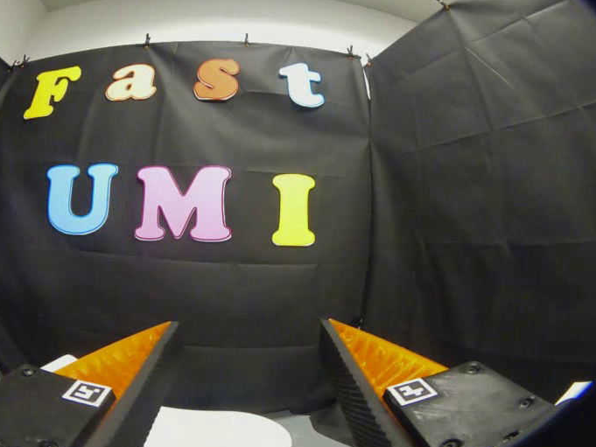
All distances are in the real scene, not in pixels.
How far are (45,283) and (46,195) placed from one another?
426mm

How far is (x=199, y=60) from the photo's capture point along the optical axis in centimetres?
99.8

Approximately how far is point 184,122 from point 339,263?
87.1 cm

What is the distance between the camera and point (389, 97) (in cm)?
94.0

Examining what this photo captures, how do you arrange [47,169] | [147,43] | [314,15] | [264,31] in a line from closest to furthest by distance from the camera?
[47,169], [147,43], [264,31], [314,15]

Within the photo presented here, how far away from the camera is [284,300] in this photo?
3.315ft

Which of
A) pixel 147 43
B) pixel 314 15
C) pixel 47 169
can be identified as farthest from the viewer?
pixel 314 15

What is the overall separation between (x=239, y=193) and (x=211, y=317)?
53.9cm

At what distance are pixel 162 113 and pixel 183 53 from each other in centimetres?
38.8

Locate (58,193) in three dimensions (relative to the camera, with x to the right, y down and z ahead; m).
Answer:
(-0.939, -0.112, 0.808)

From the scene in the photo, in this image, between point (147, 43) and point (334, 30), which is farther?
point (334, 30)

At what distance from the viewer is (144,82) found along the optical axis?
0.93 m

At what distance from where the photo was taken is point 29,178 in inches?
29.82

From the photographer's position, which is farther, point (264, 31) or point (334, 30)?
point (334, 30)

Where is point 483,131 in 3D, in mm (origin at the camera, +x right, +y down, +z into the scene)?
(494, -249, 570)

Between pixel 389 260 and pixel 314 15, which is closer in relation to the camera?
pixel 389 260

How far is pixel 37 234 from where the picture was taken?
2.510ft

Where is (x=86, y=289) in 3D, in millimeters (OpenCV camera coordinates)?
(-788, 321, 823)

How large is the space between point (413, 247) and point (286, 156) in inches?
23.63

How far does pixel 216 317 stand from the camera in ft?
3.12

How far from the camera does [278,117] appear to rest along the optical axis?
1.05 m

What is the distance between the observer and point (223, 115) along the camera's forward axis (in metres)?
1.02

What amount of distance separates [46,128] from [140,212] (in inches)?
26.68
